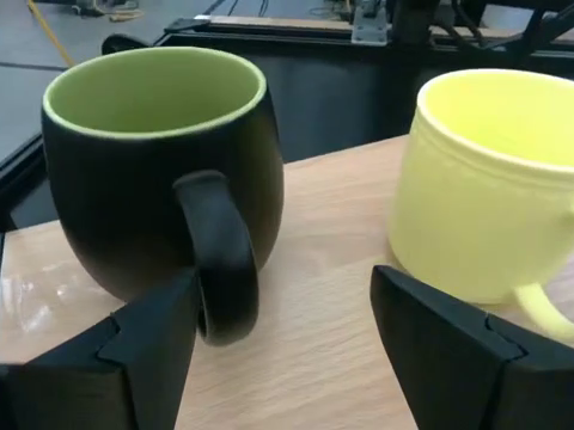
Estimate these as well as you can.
Question: I need the yellow mug seen at column 507, row 179 at the green mug seen at column 159, row 167. Do I move it left or right in the picture?
Answer: left

Question: Is a 1.8 cm forward movement of the gripper going to undershoot the green mug seen at column 159, row 167 with the fingertips?
Answer: yes

